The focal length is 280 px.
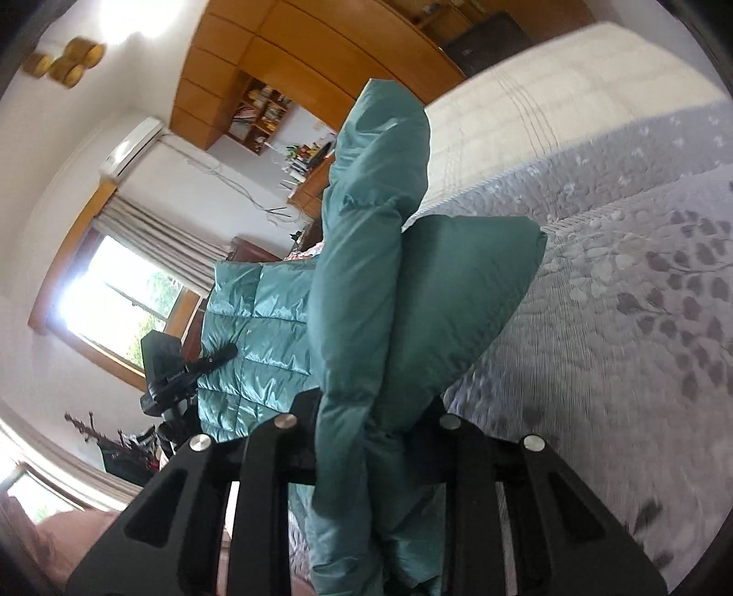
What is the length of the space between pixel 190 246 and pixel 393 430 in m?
2.87

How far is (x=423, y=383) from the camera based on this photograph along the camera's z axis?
0.274 ft

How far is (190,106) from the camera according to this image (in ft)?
6.30

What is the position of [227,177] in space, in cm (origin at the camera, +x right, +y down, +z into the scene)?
(-156.6, -137.6, 265.2)

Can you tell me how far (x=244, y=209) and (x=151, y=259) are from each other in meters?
1.15

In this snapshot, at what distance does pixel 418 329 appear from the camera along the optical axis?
0.08m

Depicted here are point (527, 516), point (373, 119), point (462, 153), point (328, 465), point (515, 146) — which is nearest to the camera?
point (527, 516)

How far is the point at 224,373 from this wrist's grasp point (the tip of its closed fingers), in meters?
0.27

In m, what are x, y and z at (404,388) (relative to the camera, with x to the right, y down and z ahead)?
(0.011, 0.027, 0.083)

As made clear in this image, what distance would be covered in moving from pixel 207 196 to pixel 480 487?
3.24m

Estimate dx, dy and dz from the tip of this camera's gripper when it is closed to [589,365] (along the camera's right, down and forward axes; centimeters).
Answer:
(19.7, 2.1, 6.0)

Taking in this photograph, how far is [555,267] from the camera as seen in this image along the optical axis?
0.853 feet

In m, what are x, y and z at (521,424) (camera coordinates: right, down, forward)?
(0.143, 0.114, 0.215)

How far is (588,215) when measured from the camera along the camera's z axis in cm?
24.1

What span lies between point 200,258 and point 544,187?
273.6 centimetres

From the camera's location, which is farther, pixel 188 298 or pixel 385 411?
pixel 188 298

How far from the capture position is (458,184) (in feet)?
1.59

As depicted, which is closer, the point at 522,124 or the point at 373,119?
the point at 373,119

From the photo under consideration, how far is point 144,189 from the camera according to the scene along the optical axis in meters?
2.11

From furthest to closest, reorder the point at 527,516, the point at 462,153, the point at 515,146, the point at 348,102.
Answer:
the point at 348,102
the point at 462,153
the point at 515,146
the point at 527,516

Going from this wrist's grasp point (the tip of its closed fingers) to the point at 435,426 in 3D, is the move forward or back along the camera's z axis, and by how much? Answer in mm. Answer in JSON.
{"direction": "back", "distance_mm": 46}

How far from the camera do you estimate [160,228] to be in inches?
85.84

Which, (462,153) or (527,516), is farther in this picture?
(462,153)

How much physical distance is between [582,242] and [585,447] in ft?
0.69

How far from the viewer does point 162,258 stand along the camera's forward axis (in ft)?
7.10

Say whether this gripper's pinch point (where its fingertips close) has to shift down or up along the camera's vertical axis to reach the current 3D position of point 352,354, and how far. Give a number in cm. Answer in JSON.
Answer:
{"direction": "up", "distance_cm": 2.1}

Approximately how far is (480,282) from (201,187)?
128.16 inches
